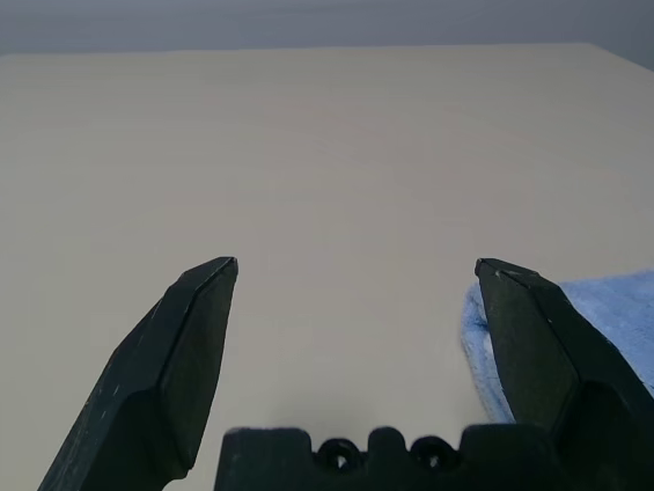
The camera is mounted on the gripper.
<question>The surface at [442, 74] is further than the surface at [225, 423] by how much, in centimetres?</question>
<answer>~43.7 centimetres</answer>
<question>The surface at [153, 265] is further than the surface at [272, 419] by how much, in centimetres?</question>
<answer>~9.4 centimetres</answer>
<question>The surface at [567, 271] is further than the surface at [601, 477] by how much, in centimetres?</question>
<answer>~22.0 centimetres</answer>
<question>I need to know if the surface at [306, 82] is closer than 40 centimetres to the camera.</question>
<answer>no</answer>
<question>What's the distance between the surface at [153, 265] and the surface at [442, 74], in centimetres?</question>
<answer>~50.5 centimetres</answer>
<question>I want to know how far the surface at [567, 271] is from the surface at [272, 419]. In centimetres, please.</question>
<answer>~20.7 centimetres</answer>
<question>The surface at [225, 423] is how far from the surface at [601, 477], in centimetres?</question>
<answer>~15.9 centimetres</answer>
